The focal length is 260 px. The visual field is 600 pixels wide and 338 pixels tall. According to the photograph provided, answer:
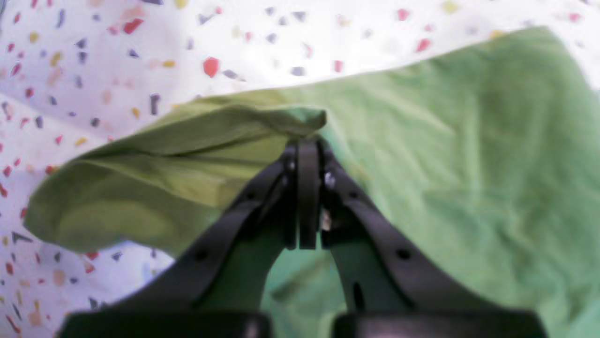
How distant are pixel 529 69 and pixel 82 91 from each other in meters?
0.304

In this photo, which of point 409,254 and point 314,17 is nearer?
point 409,254

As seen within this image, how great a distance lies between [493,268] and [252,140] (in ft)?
0.557

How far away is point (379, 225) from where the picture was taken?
0.074m

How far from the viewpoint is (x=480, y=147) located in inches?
6.20

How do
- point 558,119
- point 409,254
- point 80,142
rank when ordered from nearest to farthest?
point 409,254 < point 558,119 < point 80,142

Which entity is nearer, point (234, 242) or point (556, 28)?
point (234, 242)

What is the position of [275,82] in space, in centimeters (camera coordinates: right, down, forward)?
(-1.9, -6.0, 17.0)

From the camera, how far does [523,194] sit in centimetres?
15.4

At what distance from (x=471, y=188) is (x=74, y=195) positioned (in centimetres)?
24.7

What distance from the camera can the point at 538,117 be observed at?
0.150 metres

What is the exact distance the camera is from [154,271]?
181 millimetres

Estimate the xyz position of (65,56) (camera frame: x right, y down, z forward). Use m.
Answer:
(-0.183, -0.088, 0.191)

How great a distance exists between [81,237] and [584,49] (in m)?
0.331

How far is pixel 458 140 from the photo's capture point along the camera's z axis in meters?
0.159

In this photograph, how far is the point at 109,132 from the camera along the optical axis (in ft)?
0.607

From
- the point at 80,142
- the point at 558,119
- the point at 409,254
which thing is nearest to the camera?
the point at 409,254

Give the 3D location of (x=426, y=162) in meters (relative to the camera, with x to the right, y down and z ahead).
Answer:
(0.077, -0.006, 0.161)

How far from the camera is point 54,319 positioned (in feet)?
0.628

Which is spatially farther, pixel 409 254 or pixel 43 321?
pixel 43 321

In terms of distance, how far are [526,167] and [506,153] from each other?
14 millimetres

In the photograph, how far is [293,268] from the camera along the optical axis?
0.547 feet

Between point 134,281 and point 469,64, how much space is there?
27.0 cm
